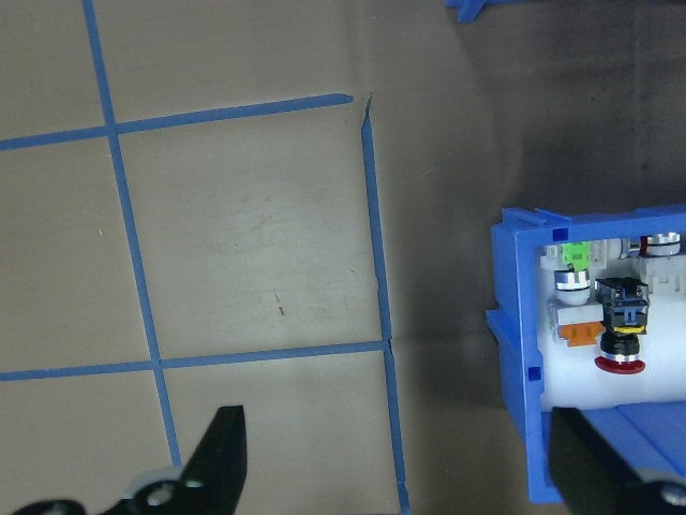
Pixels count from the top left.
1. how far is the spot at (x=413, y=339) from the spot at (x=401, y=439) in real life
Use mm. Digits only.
109
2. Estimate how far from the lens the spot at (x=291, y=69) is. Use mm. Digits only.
450
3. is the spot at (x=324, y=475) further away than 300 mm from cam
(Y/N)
Y.
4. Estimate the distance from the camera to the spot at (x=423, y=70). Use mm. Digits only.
441
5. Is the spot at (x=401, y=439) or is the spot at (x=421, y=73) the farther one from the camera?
spot at (x=401, y=439)
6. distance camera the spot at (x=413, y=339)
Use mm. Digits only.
491
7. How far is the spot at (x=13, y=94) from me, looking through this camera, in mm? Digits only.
475
